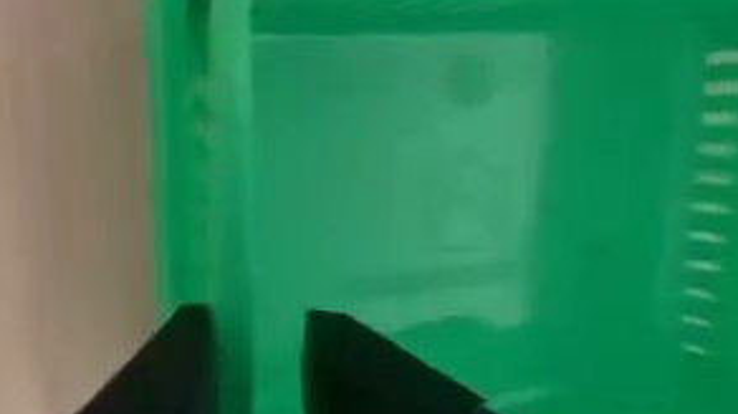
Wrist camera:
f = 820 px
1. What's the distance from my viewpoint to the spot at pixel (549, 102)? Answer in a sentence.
Relative to the camera, the spot at pixel (549, 102) sits at a depth of 22.5 centimeters.
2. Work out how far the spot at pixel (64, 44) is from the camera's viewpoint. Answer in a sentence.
The spot at pixel (64, 44) appears at a camera distance of 20.9 centimeters.
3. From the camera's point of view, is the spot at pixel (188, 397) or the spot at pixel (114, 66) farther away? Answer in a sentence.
Ranking the spot at pixel (114, 66) and the spot at pixel (188, 397) by depth, the farther comes out as the spot at pixel (114, 66).
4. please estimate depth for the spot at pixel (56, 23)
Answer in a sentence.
The spot at pixel (56, 23) lies at roughly 20.7 centimeters from the camera.
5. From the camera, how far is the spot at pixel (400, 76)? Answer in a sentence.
The camera sees the spot at pixel (400, 76) at a depth of 20.7 centimeters.
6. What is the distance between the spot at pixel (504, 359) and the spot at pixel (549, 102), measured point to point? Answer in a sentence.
Measured in 3D, the distance from the spot at pixel (504, 359) to the spot at pixel (549, 102) is 7.0 centimeters.
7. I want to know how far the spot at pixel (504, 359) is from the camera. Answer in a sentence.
From the viewpoint of this photo, the spot at pixel (504, 359) is 23.6 centimeters away.
